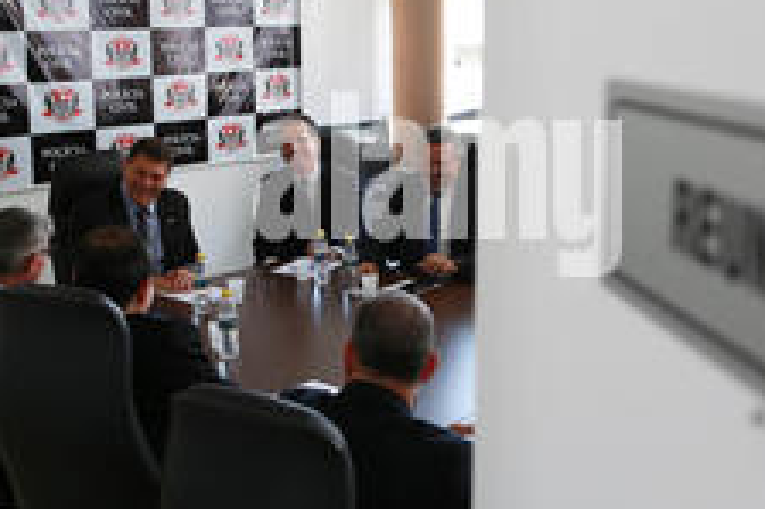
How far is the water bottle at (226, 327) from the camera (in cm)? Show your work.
Endpoints: (229, 284), (226, 361)
True size: about 22.7 cm
Size in pixels = sqrt((229 - 226)^2 + (361 - 284)^2) = 77 px
Focal length: about 1000 px
Depth = focal length * true size / size in pixels = 1000 * 22.7 / 77 = 294.8 cm
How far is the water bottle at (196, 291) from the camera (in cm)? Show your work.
Endpoints: (195, 251), (199, 324)
True size: about 23.9 cm
Size in pixels = sqrt((199 - 195)^2 + (324 - 251)^2) = 73 px
Depth = focal length * true size / size in pixels = 1000 * 23.9 / 73 = 327.4 cm
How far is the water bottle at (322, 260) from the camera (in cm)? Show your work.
Endpoints: (320, 228), (323, 286)
True size: about 22.2 cm
Size in pixels = sqrt((323 - 320)^2 + (286 - 228)^2) = 58 px
Depth = focal length * true size / size in pixels = 1000 * 22.2 / 58 = 382.8 cm
